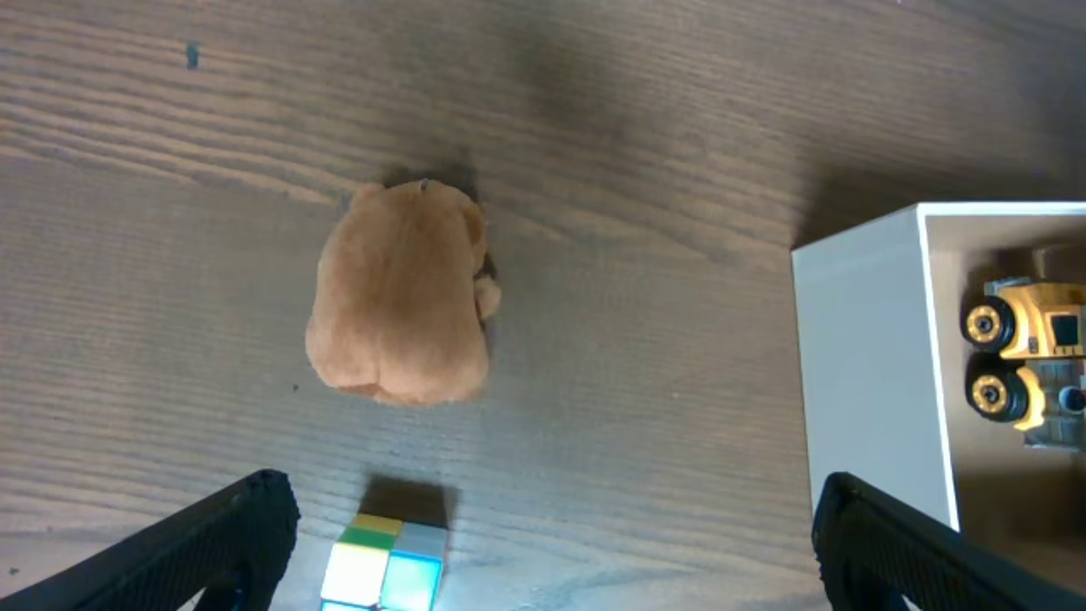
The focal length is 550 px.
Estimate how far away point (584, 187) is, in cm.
33.4
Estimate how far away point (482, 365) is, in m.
0.27
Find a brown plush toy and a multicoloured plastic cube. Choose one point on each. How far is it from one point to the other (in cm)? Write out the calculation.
Brown plush toy: at (401, 306), depth ≈ 23.1 cm
Multicoloured plastic cube: at (386, 560), depth ≈ 25.4 cm
Gap across the image ≈ 11.9 cm
Depth gap = 25.4 − 23.1 = 2.3 cm
Straight-line distance = √(gap across the image² + depth gap²) = √(11.9² + 2.3²) = 12.1 cm
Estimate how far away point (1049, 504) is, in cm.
35.1
